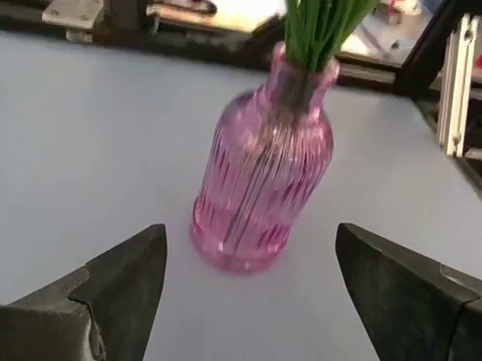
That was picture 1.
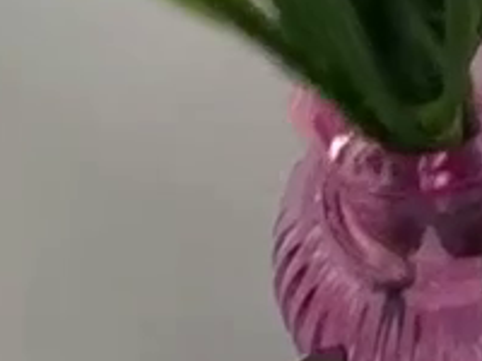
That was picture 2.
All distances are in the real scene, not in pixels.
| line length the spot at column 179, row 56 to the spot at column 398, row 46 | 218 millimetres |
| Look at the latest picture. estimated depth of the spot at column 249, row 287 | 233 millimetres |
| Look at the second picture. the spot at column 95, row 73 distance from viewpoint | 300 millimetres |
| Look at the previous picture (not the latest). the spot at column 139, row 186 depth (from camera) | 236 millimetres |
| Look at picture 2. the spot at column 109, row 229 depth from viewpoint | 262 millimetres |
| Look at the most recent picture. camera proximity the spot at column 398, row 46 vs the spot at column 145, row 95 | The spot at column 398, row 46 |
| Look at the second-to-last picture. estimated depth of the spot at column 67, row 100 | 279 millimetres |
